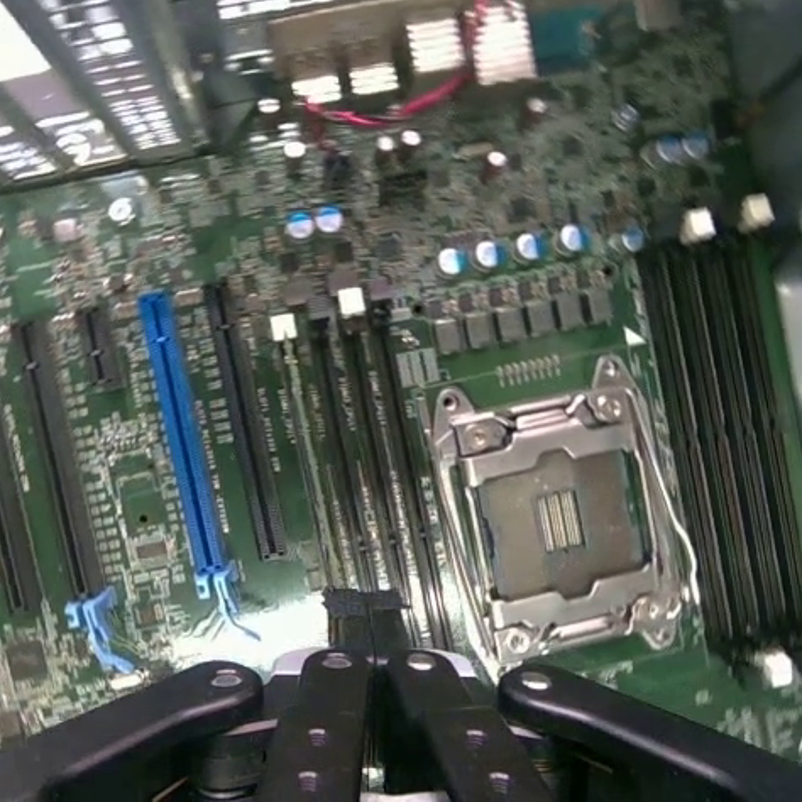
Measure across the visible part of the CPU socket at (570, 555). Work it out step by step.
Physical size ≈ 8.4 cm
Endpoints: (540, 400), (588, 642)
Apparent size = √((588 − 540)² + (642 − 400)²) = 247 px
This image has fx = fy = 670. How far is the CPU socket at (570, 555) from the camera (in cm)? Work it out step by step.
Depth = focal length × physical size ÷ apparent size = 670 × 8.4 ÷ 247 = 22.8 cm
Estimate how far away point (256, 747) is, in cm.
9.5
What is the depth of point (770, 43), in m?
0.207
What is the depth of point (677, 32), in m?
0.227
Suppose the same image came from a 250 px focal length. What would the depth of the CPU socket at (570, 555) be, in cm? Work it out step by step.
Depth = focal length × physical size ÷ apparent size = 250 × 8.4 ÷ 247 = 8.5 cm
